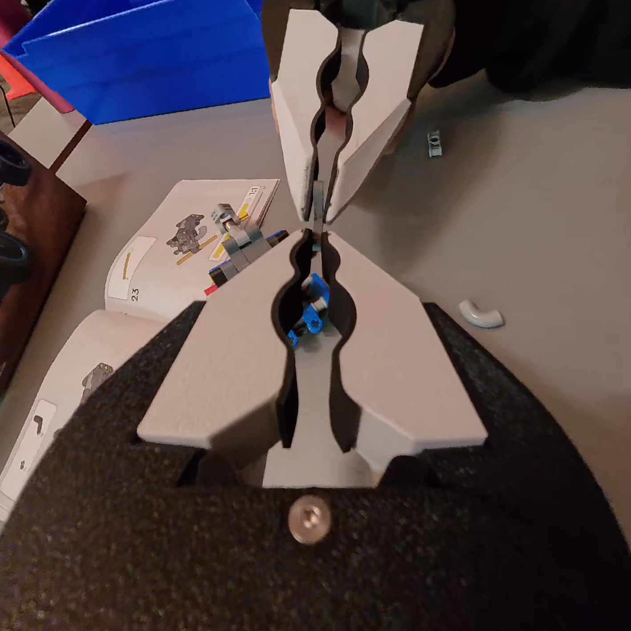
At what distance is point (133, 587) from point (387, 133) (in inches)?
6.32

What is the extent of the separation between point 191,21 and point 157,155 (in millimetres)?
127

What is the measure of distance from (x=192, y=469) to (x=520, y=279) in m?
0.189

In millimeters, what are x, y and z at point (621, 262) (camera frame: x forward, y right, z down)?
(179, 154, -28)

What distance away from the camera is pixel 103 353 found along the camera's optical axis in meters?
0.240

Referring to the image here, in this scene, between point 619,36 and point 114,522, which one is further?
point 619,36

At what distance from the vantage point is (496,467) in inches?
2.52

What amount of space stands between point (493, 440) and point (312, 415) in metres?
0.136

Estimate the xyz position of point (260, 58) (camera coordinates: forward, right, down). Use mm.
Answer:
(292, -49, -230)

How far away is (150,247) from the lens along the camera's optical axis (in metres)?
0.274

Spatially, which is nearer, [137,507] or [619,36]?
[137,507]

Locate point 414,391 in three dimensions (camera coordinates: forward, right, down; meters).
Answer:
(0.076, 0.020, 0.015)

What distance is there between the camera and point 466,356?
0.273 feet

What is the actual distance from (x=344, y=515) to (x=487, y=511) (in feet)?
0.074

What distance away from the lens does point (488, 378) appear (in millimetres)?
79

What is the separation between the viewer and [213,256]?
254 millimetres

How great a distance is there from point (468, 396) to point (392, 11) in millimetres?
177

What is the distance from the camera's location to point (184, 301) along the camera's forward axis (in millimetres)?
243

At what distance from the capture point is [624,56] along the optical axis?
204mm

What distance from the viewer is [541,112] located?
23.0 centimetres
